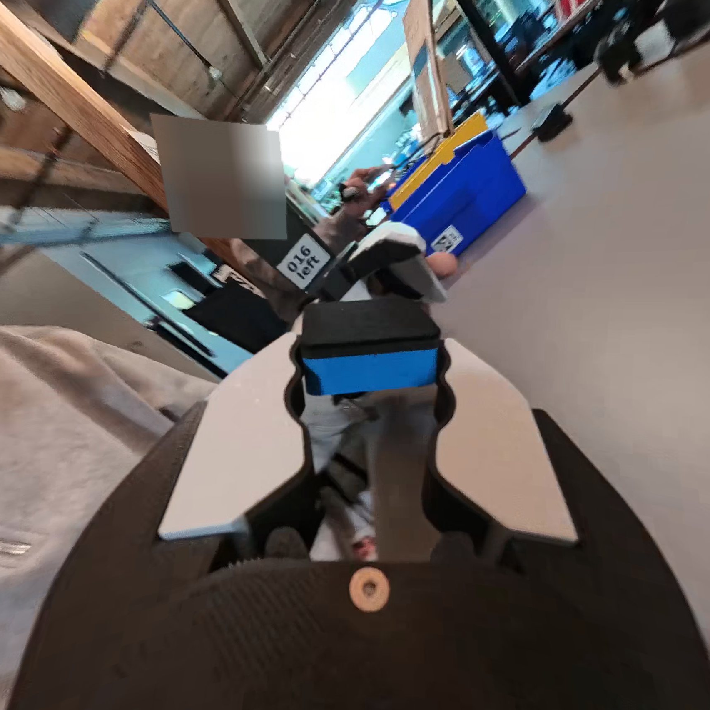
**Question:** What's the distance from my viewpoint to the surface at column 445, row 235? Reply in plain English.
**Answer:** The camera is separated from the surface at column 445, row 235 by 506 mm.

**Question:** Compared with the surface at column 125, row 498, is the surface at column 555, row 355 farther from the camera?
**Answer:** Yes

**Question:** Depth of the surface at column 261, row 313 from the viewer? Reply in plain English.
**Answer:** Looking through the camera, the surface at column 261, row 313 is about 1447 mm away.

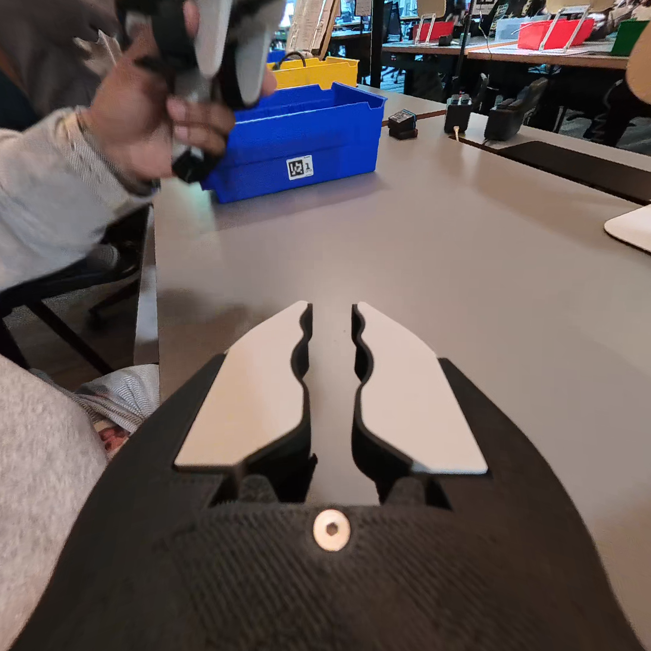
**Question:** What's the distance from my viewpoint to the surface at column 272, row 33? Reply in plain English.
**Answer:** The camera is separated from the surface at column 272, row 33 by 207 mm.

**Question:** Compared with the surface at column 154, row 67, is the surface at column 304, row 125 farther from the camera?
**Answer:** Yes

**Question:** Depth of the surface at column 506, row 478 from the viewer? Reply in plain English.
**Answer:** Looking through the camera, the surface at column 506, row 478 is about 62 mm away.

